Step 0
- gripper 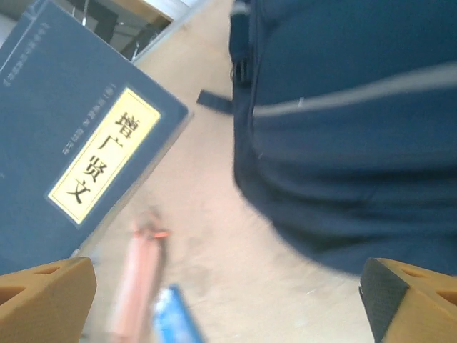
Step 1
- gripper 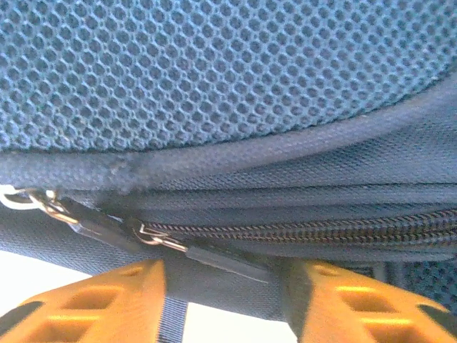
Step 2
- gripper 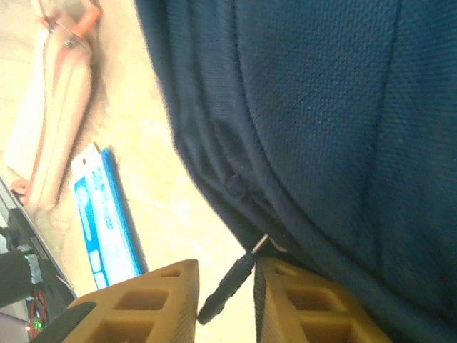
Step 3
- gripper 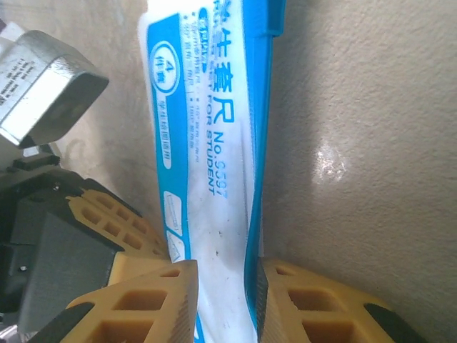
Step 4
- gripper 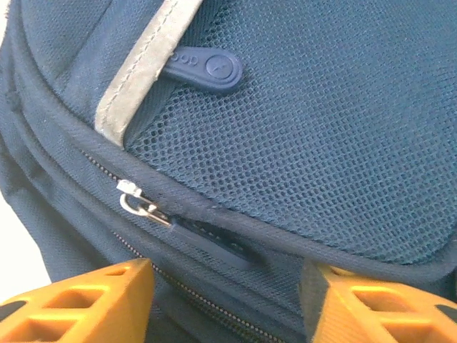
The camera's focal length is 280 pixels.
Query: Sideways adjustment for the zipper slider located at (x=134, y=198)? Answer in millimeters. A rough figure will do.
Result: left by 31 millimeters
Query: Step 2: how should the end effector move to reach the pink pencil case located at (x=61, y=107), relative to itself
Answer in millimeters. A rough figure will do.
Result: left by 151 millimeters, up by 16 millimeters and forward by 176 millimeters
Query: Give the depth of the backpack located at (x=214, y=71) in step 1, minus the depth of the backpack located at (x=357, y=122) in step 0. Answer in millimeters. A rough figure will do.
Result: -144 millimeters
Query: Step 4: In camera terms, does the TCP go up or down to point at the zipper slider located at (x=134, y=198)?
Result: up
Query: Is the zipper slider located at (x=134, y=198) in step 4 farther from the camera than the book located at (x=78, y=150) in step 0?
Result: no
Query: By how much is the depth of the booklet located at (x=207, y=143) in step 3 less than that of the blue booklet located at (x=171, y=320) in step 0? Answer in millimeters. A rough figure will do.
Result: 331 millimeters
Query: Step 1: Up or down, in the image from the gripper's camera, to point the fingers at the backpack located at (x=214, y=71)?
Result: up
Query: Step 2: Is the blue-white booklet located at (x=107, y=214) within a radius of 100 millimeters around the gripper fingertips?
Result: no
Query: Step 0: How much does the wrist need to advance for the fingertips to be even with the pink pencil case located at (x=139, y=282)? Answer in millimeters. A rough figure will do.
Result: approximately 279 millimeters
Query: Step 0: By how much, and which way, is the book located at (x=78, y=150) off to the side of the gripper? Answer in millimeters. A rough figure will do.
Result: left by 93 millimeters
